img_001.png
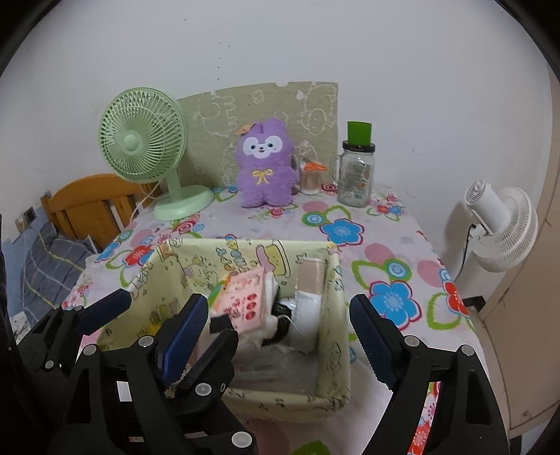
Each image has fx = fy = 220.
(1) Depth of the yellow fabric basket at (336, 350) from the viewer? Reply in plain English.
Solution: Around 12.1 cm.
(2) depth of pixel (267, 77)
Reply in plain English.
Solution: I'd estimate 42.0 cm.
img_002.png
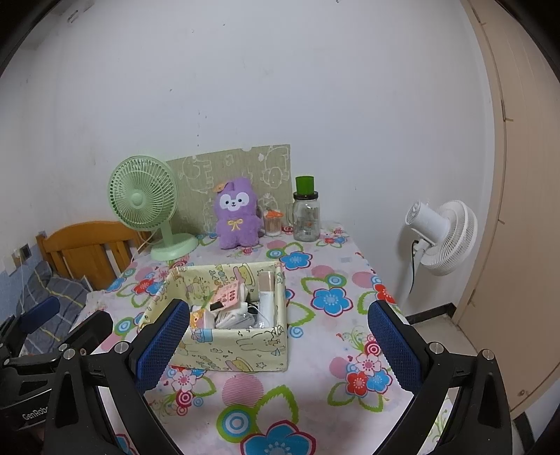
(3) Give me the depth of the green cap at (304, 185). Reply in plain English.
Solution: It's roughly 56.8 cm from the lens.
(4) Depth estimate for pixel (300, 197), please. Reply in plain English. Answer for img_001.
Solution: Depth: 50.8 cm.
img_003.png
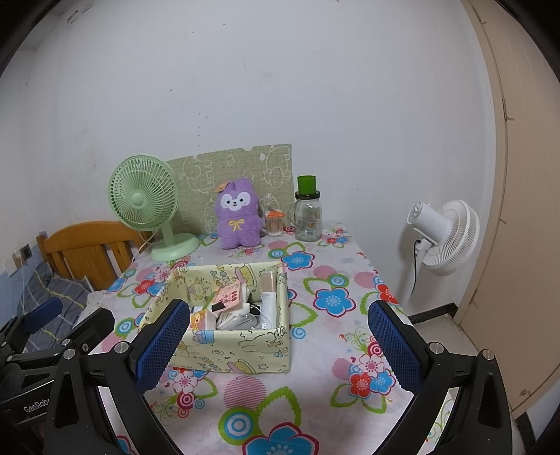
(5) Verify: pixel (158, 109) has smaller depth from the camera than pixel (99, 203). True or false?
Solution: true
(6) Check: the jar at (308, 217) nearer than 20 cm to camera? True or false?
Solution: false
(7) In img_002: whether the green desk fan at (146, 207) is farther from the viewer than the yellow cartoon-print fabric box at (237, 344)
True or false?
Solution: true
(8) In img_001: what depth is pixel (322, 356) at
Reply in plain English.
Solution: I'd estimate 16.3 cm.
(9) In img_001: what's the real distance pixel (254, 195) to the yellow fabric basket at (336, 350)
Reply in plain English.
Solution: 38.6 cm
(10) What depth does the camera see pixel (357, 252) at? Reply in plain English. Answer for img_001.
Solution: It's roughly 33.3 cm from the lens.
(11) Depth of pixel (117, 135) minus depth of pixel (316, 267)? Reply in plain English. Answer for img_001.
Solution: That's about 10.6 cm.
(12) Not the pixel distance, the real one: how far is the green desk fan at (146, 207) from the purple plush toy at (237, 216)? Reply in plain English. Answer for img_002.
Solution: My estimate is 25.9 cm.
